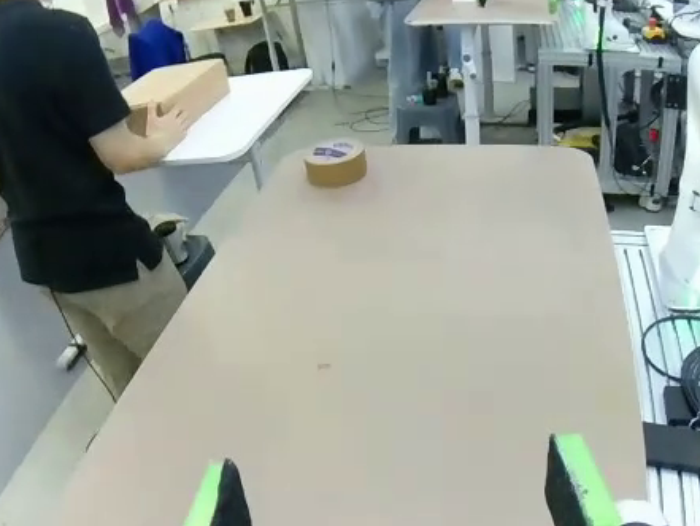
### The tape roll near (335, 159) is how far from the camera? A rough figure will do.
I'd estimate 0.96 m.

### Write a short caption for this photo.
Nearly empty table in a workshop

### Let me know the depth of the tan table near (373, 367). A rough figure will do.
It's roughly 0.64 m from the lens.

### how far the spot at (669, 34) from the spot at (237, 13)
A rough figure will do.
approx 3.64 m

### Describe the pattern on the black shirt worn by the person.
Plain, with no visible pattern

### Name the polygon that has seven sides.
Heptagon

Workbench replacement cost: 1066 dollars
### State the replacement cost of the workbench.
1066 dollars

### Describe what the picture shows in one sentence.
A roll of brown tape sits near the far edge of a tan table, while a person in a black shirt handles a cardboard box at a white table to the left.

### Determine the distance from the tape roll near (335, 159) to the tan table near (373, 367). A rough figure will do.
Around 0.44 m, point to point.

